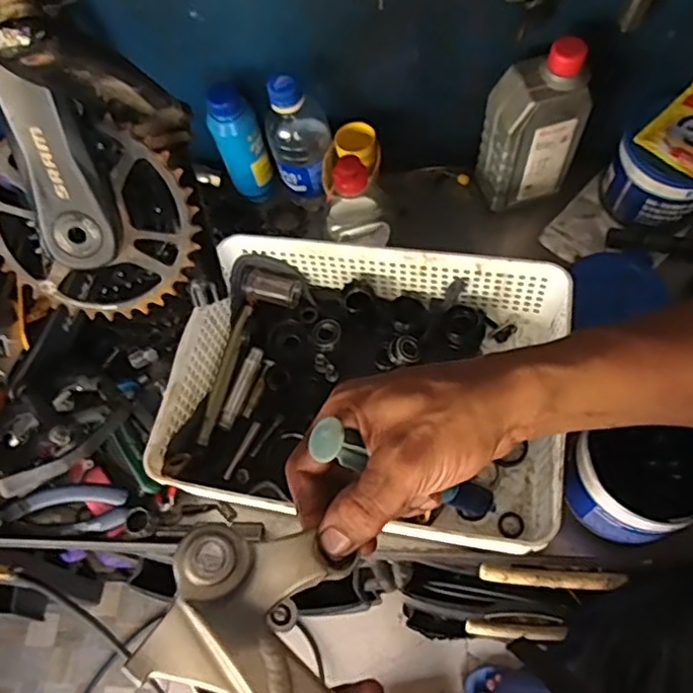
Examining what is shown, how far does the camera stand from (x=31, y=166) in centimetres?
35.1

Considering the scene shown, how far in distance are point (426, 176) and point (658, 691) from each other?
520 mm

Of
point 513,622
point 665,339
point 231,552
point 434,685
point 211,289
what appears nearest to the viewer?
point 231,552

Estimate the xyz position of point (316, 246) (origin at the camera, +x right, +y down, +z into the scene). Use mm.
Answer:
(-29, -95, 597)

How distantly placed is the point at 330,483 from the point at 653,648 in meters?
0.254

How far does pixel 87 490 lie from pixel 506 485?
14.59 inches

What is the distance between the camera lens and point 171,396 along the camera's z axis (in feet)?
1.794

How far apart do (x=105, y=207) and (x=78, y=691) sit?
1303 mm

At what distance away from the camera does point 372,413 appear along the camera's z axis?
0.321 meters

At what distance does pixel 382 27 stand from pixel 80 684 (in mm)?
1383

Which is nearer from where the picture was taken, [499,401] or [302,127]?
[499,401]

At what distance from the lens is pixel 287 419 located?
588mm

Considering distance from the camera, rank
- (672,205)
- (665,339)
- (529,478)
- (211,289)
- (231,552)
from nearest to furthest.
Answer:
(231,552) → (665,339) → (211,289) → (529,478) → (672,205)

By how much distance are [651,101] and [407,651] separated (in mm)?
1073

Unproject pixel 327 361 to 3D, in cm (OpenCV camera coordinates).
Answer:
(-1.8, 1.4, 61.2)

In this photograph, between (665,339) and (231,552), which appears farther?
(665,339)

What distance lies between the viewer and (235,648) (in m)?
0.278

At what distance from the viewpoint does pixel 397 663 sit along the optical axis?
1.247 m

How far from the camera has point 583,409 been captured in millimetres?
339

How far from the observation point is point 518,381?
1.041ft

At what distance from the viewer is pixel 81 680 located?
1.322m

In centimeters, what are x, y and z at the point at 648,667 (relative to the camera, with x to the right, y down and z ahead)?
(19.2, 20.3, 40.8)

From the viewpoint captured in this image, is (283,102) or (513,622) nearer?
(283,102)
